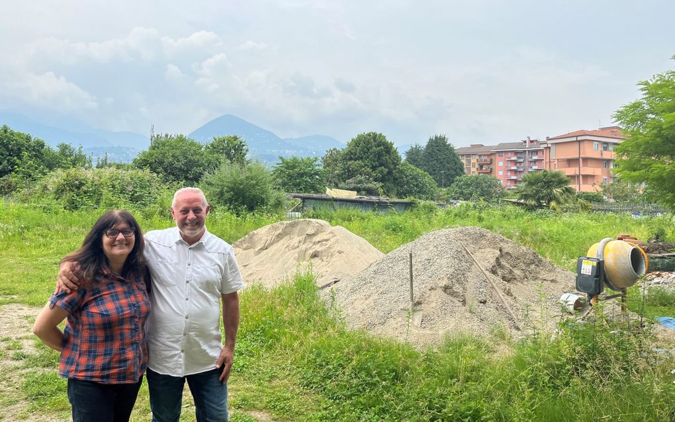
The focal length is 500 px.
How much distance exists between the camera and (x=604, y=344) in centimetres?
380

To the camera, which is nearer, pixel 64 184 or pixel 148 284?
pixel 148 284

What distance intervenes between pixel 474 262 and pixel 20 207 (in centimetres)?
1404

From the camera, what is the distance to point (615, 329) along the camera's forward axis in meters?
4.04

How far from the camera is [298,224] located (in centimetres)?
1141

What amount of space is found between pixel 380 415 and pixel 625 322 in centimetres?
217

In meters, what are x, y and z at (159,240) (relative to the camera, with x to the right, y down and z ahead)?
(-0.95, 0.16, 2.67)

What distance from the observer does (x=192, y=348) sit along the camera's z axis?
2.58 m

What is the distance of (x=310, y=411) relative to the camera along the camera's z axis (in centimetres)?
402

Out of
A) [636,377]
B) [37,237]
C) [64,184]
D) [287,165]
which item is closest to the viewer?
[636,377]

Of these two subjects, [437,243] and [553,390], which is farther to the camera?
[437,243]

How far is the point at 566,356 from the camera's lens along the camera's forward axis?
387cm

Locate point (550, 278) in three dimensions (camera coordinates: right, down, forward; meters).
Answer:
(3.35, 1.06, 7.86)

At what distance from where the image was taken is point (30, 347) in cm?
547

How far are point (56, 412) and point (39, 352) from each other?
5.30 ft

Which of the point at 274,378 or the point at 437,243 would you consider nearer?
the point at 274,378

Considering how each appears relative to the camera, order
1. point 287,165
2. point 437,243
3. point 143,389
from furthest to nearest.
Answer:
1. point 287,165
2. point 437,243
3. point 143,389

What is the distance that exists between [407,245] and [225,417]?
5696 millimetres

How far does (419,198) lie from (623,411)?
44060mm

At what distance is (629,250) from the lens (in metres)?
4.98

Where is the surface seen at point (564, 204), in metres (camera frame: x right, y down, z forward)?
(12.48, -0.38, 27.42)

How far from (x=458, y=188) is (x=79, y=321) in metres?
59.2

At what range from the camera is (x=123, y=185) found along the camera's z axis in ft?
64.5
